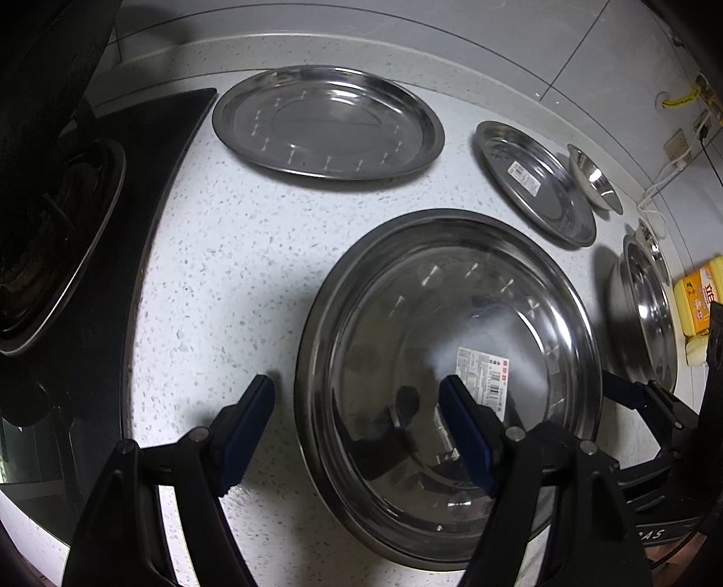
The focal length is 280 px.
- How much distance lies between the point at (552,392) and the point at (129,269), point to point, in centimetres?
= 29.2
- From this vantage point, how far off is the point at (129,269), in centimetres?
= 12.8
- Checking: how far is the point at (552,392) from my camera right now, in centimetres?
= 15.5
- So how far away from us is the point at (495,197) in this picture, in centimetres?
= 21.4
- How far apart, point to point, are the point at (497,314) and the point at (531,260), in centimetres?
= 5.1
- Tell me if the point at (354,292) is beyond 20 cm from the camera. True or false?
= False
